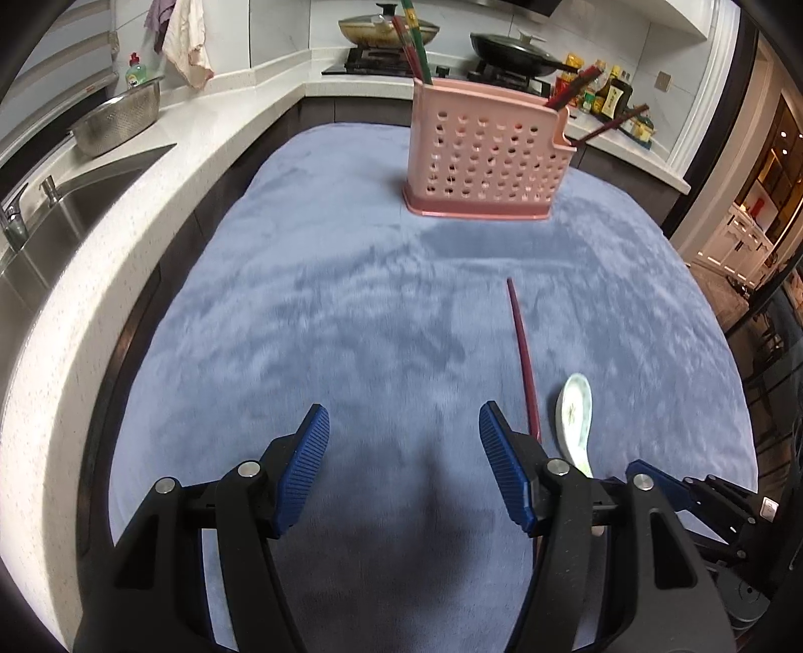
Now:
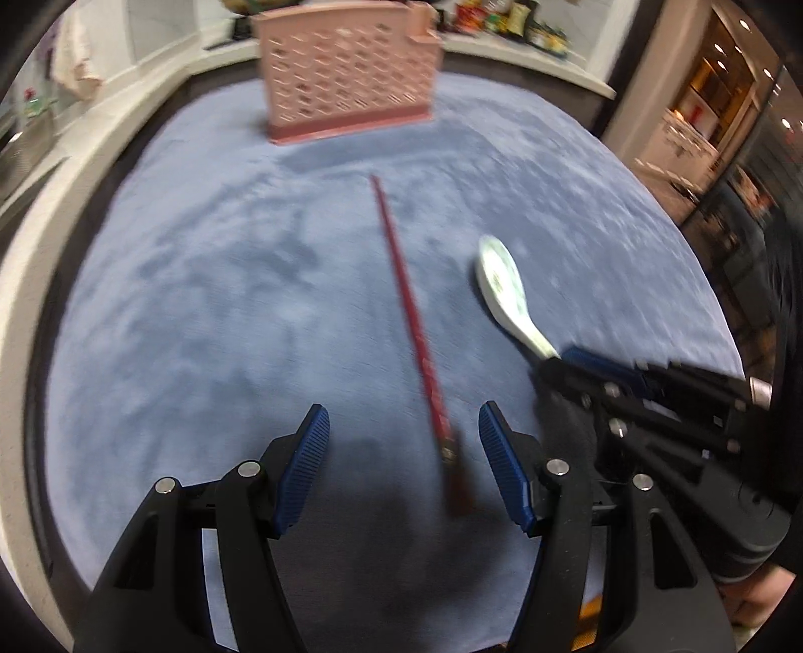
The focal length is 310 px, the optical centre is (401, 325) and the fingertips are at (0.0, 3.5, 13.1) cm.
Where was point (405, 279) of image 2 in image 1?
[531, 385]
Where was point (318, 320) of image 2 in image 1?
[461, 409]
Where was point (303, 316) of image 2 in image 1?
[449, 402]
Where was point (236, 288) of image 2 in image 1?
[388, 361]
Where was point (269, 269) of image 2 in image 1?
[419, 351]
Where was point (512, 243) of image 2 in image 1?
[607, 362]
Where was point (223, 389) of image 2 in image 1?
[371, 453]
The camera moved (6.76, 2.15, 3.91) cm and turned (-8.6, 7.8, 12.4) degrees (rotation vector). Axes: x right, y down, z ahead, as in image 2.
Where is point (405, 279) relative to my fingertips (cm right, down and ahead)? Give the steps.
Same point in image 1: (531, 385)
Lens distortion: too large to triangulate
Estimated depth ≈ 18.9 cm
Right of the camera = (x - centre x) · depth / focal length = (405 - 401) · 18.9 / 310 = 0.2 cm
Down from the camera = (y - centre y) · depth / focal length = (279 - 325) · 18.9 / 310 = -2.8 cm
Offset = (right, down, depth) - fingertips = (0.2, -2.8, 18.9) - (0.0, 3.5, 13.1) = (0.2, -6.3, 5.8) cm
Between the fingers? no
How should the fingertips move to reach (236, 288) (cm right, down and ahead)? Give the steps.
Same point in image 1: (388, 361)
Lens distortion: too large to triangulate
Estimated depth ≈ 17.2 cm
Right of the camera ≈ -10.3 cm
Down from the camera ≈ -2.3 cm
Offset = (right, down, depth) - fingertips = (-10.3, -2.3, 17.2) - (0.0, 3.5, 13.1) = (-10.3, -5.8, 4.1) cm
Between the fingers? no
